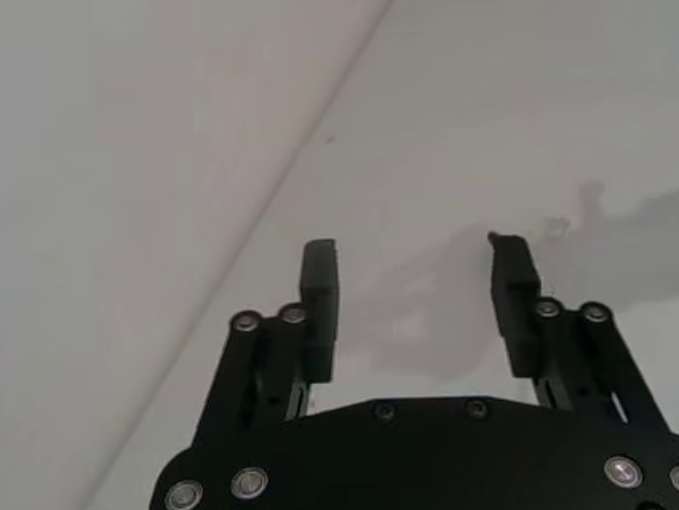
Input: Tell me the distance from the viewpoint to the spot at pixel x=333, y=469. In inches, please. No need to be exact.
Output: 4 inches
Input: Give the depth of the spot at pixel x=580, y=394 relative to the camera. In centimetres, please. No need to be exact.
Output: 13 centimetres
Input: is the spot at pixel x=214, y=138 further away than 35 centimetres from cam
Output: yes
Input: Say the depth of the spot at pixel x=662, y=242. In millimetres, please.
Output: 358 millimetres
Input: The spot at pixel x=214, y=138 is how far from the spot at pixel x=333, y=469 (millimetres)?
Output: 534 millimetres
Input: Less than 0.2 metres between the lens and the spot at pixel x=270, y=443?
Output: yes
